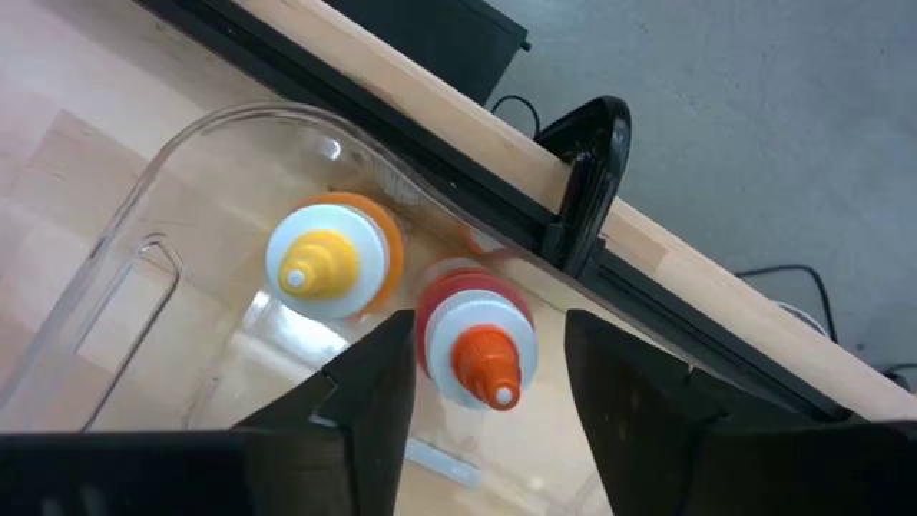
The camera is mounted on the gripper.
(1) how much sideways and how much vertical for the gripper to target the black frame rail at (x=431, y=158)
Answer in mm. Return JSON. Positive means left and up.
Solution: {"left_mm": 20, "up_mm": 26}
(2) How far do I shift left or right to line up with the yellow-tipped bottle at (x=327, y=264) (mm)? Return JSON. Use signs: + is left.
Solution: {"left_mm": 37}
(3) How close are the fingertips to the orange-tipped bottle at (x=477, y=344), distance-wise (mm)? Return JSON.
Solution: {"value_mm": 9}
(4) Ignoring left-right and up-down, how far ahead of the fingers along the approach axis is the black frame rail at (x=431, y=158) (mm)? Return JSON.
Solution: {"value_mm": 95}
(5) To point directly at the yellow-tipped bottle at (x=327, y=264), which way does the arm need to shift in the wrist camera view, upward or downward? Return JSON.
Solution: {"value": "up"}
